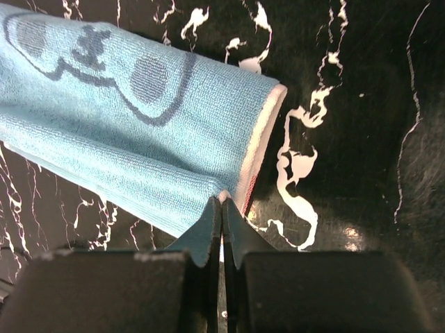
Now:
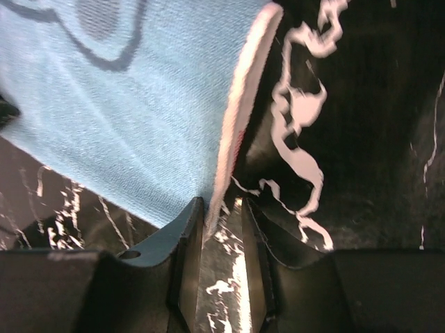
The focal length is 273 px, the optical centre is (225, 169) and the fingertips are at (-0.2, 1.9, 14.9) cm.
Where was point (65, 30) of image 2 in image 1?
[119, 93]
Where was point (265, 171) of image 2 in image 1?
[272, 213]
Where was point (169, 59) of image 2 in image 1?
[202, 118]
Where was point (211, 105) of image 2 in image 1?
[233, 154]
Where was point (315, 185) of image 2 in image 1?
[312, 225]
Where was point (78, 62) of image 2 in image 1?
[127, 116]
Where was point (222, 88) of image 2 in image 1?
[243, 141]
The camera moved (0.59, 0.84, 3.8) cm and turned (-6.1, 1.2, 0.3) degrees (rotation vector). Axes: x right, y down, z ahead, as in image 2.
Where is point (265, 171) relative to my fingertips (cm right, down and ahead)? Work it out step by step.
Same point in image 1: (272, 213)
Lens distortion: small
With the camera's turn undone = (272, 213) rotated by (6.1, -1.2, -0.3) degrees = (266, 183)
Disparity in y = 183 − 171 = 12 px
Pixels from centre = 183 − 169 = 14 px
Depth = (focal length × move down − pixels from centre × move ahead) ÷ disparity = (273 × 0.84 − 14 × 3.8) ÷ 12 = (229.32 − 53.2) ÷ 12 = 176.12 ÷ 12 = 14.7 cm
Right of the camera = (x − centre x) × depth ÷ focal length = (265 − 225) × 14.7 ÷ 273 = 2.2 cm
Down from the camera = (y − centre y) × depth ÷ focal length = (171 − 169) × 14.7 ÷ 273 = 0.1 cm
From the fingertips = (right, down, depth) − fingertips = (2.2, 0.1, 14.7) − (-0.2, 1.9, 14.9) = (2.4, -1.8, -0.2) cm
Between the fingers? maybe
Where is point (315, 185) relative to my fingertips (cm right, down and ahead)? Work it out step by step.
Same point in image 1: (312, 225)
Lens distortion: small
With the camera's turn undone = (312, 225) rotated by (6.1, -1.2, -0.3) degrees = (305, 195)
Disparity in x = 305 − 315 = -10 px
Pixels from centre = 305 − 225 = 80 px
Depth = (focal length × move right − pixels from centre × move ahead) ÷ disparity = (273 × 0.59 − 80 × 3.8) ÷ (-10) = (161.07 − 304) ÷ (-10) = -142.93 ÷ (-10) = 14.3 cm
Right of the camera = (x − centre x) × depth ÷ focal length = (315 − 225) × 14.3 ÷ 273 = 4.7 cm
Down from the camera = (y − centre y) × depth ÷ focal length = (185 − 169) × 14.3 ÷ 273 = 0.8 cm
From the fingertips = (right, down, depth) − fingertips = (4.7, 0.8, 14.3) − (-0.2, 1.9, 14.9) = (4.9, -1.1, -0.6) cm
Between the fingers? maybe
